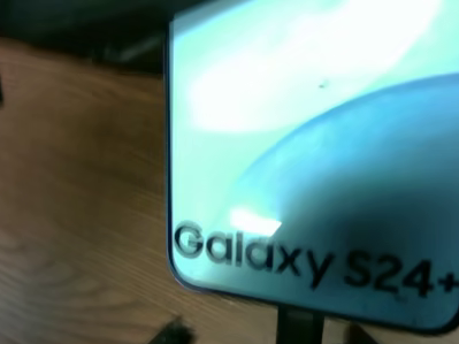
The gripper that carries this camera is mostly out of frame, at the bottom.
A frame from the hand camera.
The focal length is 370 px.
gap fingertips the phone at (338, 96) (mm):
62
